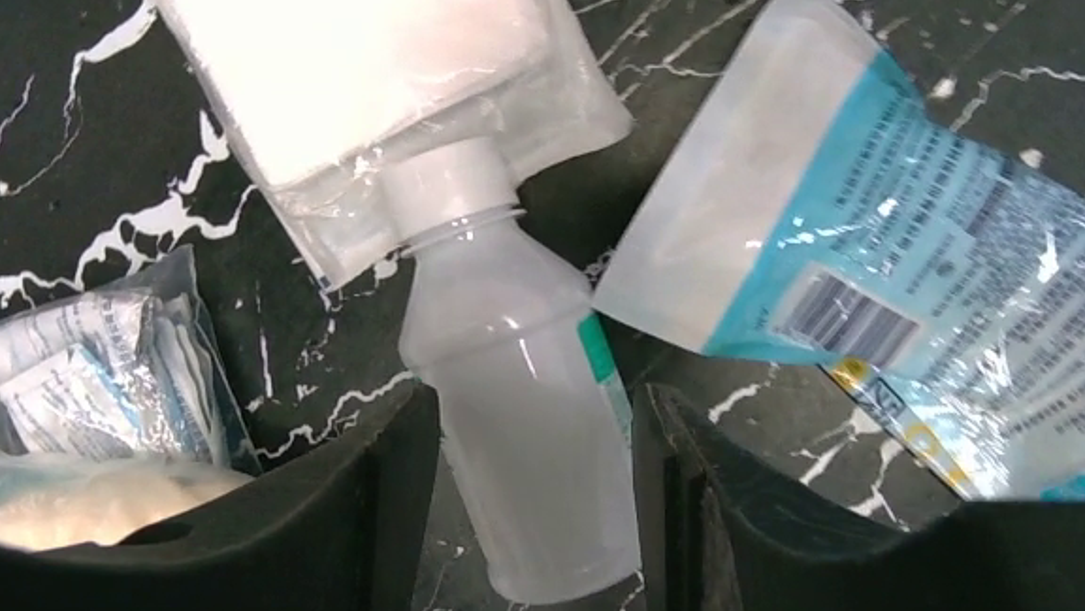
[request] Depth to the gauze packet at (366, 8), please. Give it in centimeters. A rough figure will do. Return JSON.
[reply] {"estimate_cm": 17}
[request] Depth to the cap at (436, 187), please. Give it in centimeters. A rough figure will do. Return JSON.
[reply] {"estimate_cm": 15}
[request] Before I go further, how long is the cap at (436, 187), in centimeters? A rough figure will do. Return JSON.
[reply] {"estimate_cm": 3}
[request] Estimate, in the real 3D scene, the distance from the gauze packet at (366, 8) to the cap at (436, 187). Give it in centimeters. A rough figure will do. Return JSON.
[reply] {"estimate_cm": 5}
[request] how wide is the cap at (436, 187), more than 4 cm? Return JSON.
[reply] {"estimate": false}
